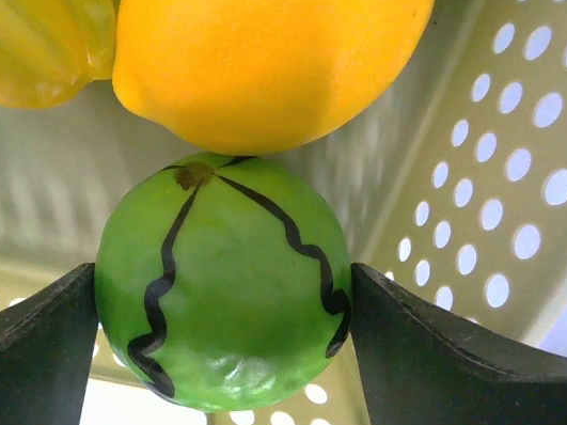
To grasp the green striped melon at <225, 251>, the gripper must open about 2.7 inches.
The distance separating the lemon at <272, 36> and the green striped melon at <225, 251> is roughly 2.0 inches.
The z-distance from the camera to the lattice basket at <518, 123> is 4.9 inches.
